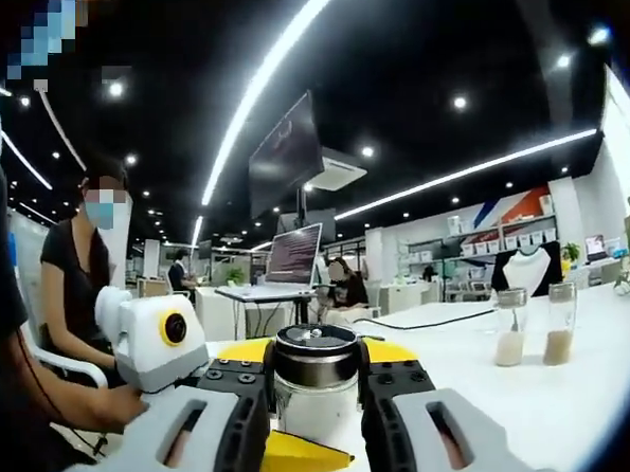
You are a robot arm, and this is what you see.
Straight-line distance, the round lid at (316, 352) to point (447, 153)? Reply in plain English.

Roughly 4.06 m.

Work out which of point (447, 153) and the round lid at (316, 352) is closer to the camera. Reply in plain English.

The round lid at (316, 352) is closer to the camera.

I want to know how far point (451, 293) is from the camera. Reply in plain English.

3.89 m.

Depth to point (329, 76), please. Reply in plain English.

I'd say 1.94 m.

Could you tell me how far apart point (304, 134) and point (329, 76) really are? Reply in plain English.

About 1.82 m apart.

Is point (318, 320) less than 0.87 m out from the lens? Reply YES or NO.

NO

